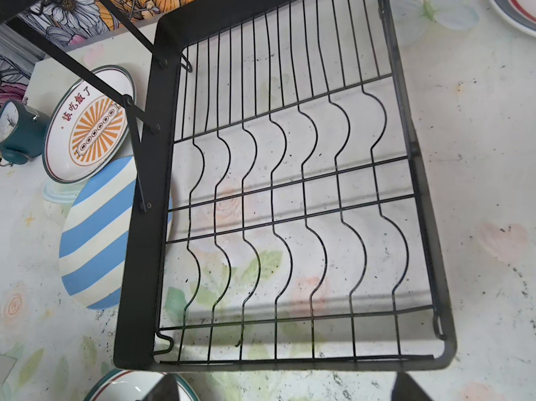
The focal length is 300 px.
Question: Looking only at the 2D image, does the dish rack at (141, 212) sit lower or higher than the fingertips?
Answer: higher

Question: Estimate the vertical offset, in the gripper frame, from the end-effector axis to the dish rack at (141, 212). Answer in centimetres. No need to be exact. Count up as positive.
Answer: -5

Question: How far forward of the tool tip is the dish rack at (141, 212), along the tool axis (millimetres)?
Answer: 232

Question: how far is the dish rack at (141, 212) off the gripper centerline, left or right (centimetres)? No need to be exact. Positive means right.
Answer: -15

